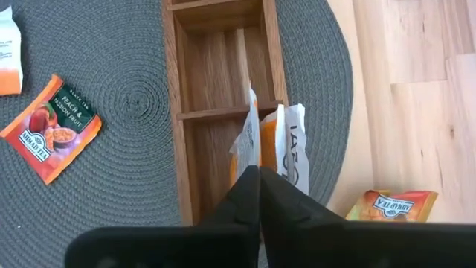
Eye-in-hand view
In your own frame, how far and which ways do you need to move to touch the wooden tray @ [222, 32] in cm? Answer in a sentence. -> Seen from the gripper's frame, the fingertips reach the wooden tray by moving 2.3 centimeters left, 6.6 centimeters up and 12.5 centimeters forward.
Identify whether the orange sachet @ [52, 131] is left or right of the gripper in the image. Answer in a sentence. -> To center on the orange sachet @ [52, 131], the arm must translate left.
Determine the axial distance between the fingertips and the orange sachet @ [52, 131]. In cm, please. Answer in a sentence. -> To be level with the orange sachet @ [52, 131], the gripper must still advance 10.4 centimeters.
